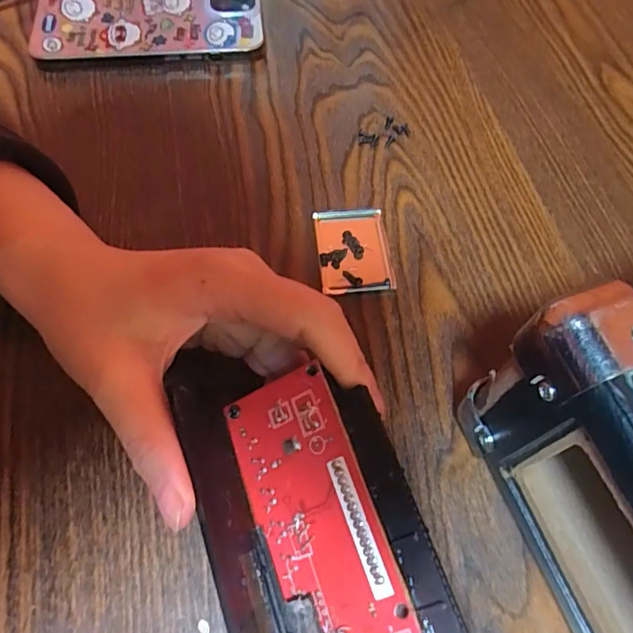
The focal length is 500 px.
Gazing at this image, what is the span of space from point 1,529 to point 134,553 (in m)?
0.05

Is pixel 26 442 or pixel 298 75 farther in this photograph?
pixel 298 75

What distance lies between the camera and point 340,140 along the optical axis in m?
0.31

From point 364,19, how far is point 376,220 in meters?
0.19

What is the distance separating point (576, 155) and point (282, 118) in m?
0.18

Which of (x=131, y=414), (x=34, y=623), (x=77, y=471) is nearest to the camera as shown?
(x=131, y=414)

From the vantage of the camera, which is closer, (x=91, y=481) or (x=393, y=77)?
(x=91, y=481)

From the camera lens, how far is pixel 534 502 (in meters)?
0.18

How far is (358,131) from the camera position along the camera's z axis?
0.31m

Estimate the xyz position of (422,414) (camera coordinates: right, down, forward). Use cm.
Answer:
(4.8, 4.4, 22.7)

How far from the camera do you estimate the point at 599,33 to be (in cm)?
34.1

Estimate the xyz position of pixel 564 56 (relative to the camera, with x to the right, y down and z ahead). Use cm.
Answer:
(17.2, -18.0, 33.7)

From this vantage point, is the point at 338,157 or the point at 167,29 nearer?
the point at 338,157

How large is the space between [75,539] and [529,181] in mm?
289

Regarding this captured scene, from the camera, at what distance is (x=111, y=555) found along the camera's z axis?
0.20m

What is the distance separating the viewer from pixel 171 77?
343 millimetres

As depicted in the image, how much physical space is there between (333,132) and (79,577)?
0.855ft

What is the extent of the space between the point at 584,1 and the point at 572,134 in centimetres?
13.1

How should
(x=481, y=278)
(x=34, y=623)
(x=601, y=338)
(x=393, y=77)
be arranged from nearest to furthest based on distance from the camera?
(x=601, y=338)
(x=34, y=623)
(x=481, y=278)
(x=393, y=77)

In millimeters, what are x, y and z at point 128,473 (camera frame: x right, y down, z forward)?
(-78, 65, 216)

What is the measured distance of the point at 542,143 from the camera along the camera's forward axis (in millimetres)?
302

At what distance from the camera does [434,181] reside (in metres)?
0.29

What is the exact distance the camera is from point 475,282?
259 millimetres
